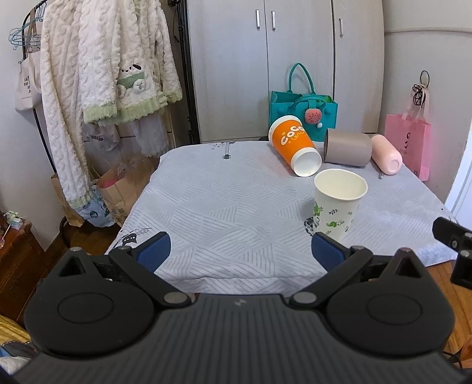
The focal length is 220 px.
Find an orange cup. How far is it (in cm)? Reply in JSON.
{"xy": [295, 147], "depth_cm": 40.6}
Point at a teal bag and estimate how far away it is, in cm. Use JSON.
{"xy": [303, 112], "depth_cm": 85.3}
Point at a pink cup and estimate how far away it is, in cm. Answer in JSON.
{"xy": [386, 157], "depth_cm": 39.5}
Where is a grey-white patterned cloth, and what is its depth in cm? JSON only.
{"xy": [236, 201], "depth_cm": 35.8}
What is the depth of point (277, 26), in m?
0.830
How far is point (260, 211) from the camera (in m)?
0.332
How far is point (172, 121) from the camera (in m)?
1.180
